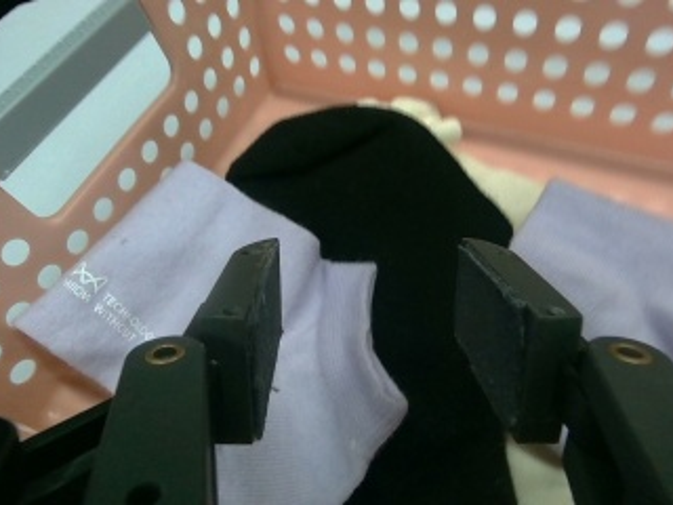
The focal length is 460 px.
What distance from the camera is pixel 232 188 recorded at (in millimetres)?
173

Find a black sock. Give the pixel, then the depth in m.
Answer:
(394, 198), 0.163 m

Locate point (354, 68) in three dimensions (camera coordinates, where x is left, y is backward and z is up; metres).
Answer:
(-0.008, -0.214, 0.087)

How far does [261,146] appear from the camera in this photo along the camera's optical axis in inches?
6.95

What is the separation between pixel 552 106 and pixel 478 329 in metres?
0.139

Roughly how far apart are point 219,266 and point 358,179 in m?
0.059

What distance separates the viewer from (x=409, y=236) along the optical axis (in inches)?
6.18

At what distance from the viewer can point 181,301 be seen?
158 mm

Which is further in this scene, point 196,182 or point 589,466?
point 196,182

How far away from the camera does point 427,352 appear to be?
0.127 m

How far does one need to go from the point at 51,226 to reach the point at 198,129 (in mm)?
76

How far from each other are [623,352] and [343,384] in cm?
7.3

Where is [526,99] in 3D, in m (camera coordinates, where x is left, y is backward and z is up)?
(-0.080, -0.191, 0.064)

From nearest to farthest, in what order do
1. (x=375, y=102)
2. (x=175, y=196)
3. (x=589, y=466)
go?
(x=589, y=466)
(x=175, y=196)
(x=375, y=102)

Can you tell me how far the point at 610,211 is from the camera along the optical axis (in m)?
0.149

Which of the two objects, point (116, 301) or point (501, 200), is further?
point (501, 200)

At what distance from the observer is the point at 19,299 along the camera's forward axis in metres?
0.148

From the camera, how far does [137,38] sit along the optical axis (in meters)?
0.165

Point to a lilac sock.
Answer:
(205, 285)
